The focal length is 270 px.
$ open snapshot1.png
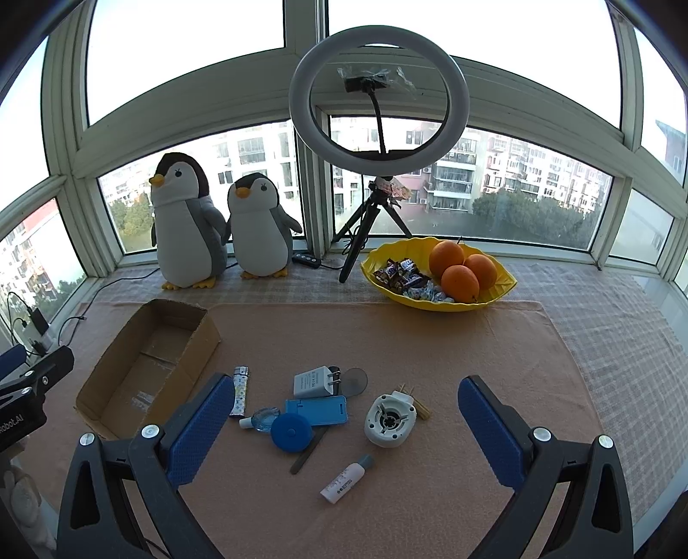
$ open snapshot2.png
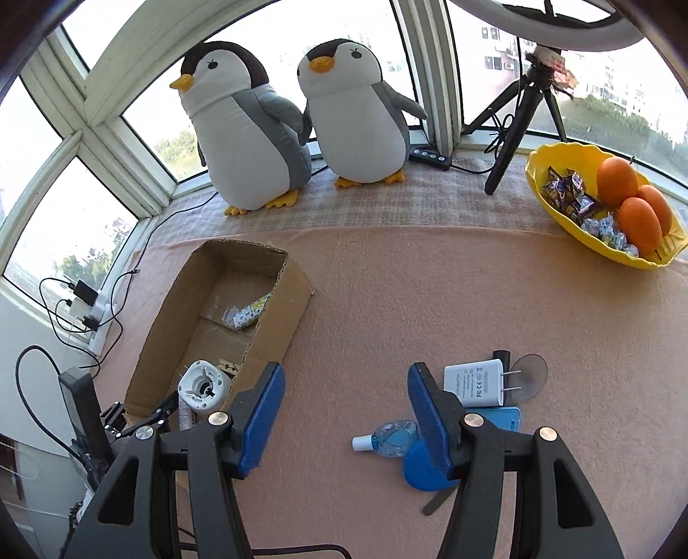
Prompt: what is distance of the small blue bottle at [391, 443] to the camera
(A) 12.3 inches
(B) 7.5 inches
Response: B

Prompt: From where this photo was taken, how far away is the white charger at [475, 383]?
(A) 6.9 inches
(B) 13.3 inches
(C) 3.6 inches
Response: A

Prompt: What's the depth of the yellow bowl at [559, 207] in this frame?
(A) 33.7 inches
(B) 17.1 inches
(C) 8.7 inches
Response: C

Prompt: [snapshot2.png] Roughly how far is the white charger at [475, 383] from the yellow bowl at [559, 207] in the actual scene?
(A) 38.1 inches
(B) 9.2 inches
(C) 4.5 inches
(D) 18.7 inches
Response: B

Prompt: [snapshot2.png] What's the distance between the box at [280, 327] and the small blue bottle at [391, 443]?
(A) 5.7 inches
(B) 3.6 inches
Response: A

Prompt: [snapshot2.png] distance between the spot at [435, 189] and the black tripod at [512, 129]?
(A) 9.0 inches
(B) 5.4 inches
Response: B

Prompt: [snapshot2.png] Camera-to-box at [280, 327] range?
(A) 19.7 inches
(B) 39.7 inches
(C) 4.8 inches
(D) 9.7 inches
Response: D

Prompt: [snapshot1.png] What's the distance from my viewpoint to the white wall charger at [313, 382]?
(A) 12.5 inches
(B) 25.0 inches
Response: A

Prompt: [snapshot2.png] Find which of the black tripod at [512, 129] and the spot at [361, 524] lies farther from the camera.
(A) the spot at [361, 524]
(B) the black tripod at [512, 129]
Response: B

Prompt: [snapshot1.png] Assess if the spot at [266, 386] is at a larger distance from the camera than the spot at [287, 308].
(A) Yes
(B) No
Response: B

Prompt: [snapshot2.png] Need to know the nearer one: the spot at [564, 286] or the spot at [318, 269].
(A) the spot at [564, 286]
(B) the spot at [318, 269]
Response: A

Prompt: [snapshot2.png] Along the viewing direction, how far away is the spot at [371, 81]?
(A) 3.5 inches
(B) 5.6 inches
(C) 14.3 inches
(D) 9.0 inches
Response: D

